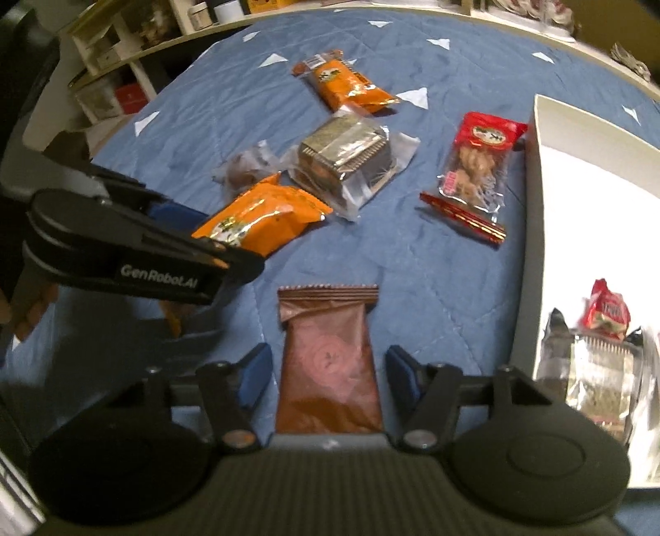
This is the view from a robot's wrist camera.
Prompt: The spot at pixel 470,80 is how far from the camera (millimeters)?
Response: Roughly 261mm.

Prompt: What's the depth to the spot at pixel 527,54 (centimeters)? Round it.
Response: Looks like 28cm.

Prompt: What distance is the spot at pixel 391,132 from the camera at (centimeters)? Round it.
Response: Close to 24cm.

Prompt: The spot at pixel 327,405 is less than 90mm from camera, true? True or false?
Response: False.

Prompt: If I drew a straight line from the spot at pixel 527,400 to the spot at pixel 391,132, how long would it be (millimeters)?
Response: Roughly 236mm in a straight line.

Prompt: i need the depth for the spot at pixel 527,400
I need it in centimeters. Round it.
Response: Its depth is about 7cm.

